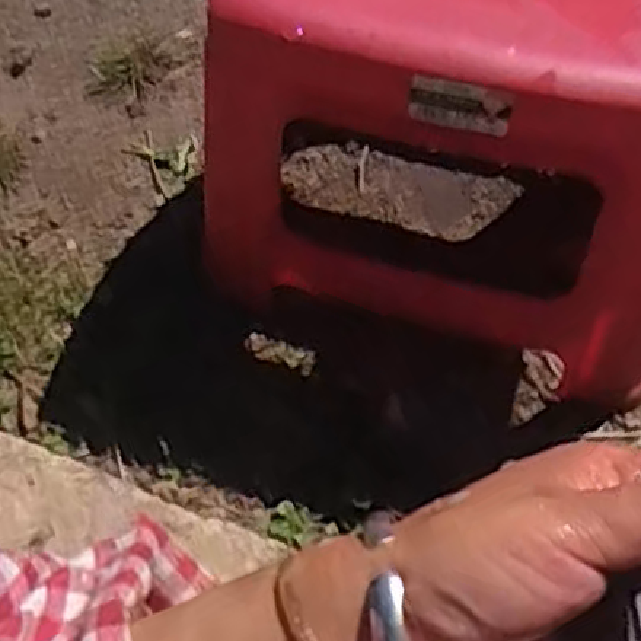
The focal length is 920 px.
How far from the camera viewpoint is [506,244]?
749 mm

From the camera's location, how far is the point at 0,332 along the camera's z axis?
0.680 metres

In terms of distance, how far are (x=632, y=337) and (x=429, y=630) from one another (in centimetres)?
42.2

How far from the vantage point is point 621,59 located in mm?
472

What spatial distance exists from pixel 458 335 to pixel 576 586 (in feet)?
1.416

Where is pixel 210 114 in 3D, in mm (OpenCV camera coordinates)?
(-70, -132, 581)

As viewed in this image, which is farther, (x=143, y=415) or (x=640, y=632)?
(x=143, y=415)

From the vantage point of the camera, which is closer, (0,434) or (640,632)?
(640,632)

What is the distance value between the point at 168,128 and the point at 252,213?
240mm

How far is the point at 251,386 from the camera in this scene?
0.686 m

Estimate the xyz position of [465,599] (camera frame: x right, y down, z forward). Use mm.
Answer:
(34, 66, 224)

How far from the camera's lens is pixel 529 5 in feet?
1.659

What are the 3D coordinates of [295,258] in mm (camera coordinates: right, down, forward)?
(-18, -44, 649)

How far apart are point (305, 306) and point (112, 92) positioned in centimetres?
32.7

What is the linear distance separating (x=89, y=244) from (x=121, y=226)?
31mm

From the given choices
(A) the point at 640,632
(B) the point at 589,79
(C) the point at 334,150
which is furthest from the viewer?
(C) the point at 334,150

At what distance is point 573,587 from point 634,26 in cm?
36.3

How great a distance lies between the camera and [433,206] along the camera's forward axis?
773 millimetres

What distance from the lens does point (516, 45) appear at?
47.8 cm

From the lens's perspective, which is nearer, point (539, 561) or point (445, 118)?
point (539, 561)

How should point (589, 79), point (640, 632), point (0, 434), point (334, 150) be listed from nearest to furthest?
point (640, 632) → point (589, 79) → point (0, 434) → point (334, 150)

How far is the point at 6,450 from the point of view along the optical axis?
61.9 centimetres

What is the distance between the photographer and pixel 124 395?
0.676 m
